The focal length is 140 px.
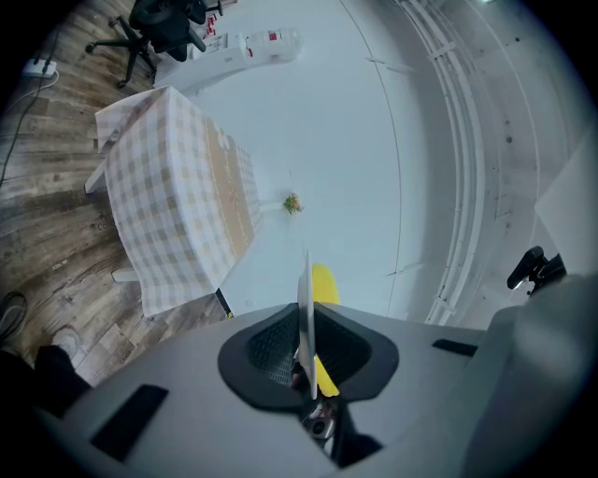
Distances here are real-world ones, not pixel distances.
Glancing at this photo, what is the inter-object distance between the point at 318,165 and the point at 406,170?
97.1 cm

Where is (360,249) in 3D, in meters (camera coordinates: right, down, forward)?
(0.602, 0.142, 1.408)

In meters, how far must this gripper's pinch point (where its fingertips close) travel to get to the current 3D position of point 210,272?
0.39

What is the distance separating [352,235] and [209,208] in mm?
1239

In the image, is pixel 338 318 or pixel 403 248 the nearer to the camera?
pixel 338 318

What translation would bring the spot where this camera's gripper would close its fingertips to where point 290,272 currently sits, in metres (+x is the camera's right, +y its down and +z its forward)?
(-0.134, 0.314, 1.293)

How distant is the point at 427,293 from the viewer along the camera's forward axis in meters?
1.84

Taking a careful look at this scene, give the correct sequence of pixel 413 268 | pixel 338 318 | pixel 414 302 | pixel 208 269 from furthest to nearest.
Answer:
pixel 414 302, pixel 413 268, pixel 208 269, pixel 338 318

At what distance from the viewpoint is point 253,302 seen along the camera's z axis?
1.49 meters

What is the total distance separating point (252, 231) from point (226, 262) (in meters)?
0.41

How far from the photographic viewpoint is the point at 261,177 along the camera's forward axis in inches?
44.25

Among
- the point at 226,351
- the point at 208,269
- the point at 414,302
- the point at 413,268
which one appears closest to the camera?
the point at 226,351

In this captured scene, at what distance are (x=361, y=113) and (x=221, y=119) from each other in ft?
4.17

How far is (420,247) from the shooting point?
1.52 meters

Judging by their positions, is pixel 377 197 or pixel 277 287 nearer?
pixel 377 197

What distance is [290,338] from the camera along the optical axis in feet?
0.28

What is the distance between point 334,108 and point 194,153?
1.26 m

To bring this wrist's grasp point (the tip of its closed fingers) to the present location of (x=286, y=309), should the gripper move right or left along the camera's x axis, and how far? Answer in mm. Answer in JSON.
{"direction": "left", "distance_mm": 20}

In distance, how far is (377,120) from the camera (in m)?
1.04

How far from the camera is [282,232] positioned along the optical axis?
1.28 m

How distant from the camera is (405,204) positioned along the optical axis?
1.32 metres

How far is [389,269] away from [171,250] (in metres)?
1.92

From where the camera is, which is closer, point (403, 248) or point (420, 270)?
point (403, 248)

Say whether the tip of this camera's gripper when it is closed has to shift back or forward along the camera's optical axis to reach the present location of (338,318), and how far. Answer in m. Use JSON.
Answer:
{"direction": "back", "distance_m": 0.032}

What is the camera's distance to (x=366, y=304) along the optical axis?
167.3cm

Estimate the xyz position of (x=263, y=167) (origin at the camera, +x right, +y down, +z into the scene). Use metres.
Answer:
(-0.334, -0.582, 1.101)

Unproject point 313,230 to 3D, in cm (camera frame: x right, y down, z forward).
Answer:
(10.2, -5.6, 129.7)
